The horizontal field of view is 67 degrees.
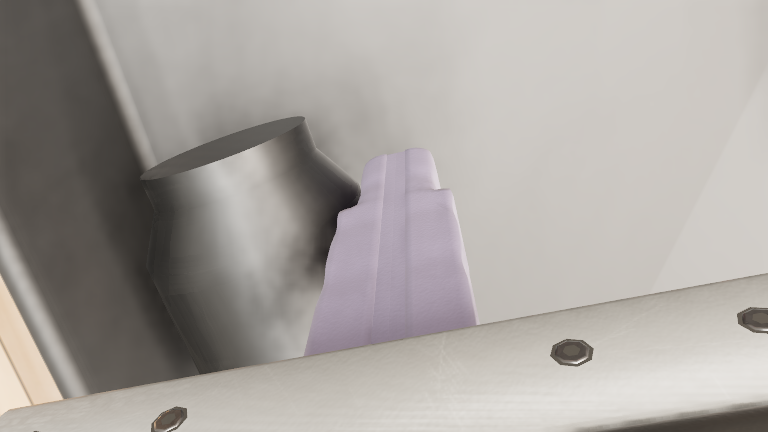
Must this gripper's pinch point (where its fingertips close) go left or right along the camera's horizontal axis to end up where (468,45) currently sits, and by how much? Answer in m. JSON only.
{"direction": "right", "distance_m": 0.023}

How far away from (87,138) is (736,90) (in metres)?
0.223

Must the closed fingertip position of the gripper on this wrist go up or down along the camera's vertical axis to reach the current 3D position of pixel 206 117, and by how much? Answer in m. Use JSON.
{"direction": "up", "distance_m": 0.026}

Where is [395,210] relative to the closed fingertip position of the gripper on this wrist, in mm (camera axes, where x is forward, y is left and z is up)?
(-44, 4, -8)

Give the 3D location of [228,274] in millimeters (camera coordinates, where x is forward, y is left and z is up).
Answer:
(152, 41, -15)

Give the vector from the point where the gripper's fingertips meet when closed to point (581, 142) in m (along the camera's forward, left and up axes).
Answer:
(0.029, -0.067, 0.018)

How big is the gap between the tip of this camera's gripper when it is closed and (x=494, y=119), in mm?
49

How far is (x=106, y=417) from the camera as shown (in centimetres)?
7.7

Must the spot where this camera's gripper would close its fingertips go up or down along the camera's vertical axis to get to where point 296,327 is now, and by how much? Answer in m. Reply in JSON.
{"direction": "down", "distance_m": 0.040}

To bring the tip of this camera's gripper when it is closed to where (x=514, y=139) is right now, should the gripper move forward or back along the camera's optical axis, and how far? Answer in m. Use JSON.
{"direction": "forward", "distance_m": 0.028}

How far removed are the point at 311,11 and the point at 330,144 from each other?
4.6 cm

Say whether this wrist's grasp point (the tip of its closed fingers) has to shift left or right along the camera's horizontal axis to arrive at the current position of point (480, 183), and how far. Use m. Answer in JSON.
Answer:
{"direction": "right", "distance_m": 0.030}

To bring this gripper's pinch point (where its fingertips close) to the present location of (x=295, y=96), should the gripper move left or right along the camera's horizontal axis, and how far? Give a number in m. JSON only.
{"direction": "left", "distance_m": 0.038}

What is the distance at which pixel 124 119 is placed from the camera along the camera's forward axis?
0.670 feet

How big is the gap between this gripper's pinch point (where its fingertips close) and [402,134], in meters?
0.033

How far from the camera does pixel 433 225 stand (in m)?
0.127

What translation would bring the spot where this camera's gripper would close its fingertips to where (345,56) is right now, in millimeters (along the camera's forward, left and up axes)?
(17, 20, 46)

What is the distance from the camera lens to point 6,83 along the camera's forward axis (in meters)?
0.146

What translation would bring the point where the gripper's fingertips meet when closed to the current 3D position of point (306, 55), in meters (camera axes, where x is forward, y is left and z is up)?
(0.016, 0.034, 0.047)

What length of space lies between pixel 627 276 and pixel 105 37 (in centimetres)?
21.4
